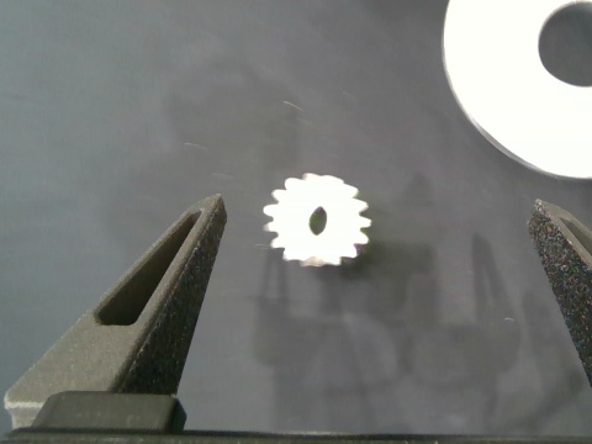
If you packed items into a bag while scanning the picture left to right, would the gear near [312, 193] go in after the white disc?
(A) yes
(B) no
B
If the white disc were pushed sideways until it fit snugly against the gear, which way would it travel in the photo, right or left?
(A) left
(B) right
A
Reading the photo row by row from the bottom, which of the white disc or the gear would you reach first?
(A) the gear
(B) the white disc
A
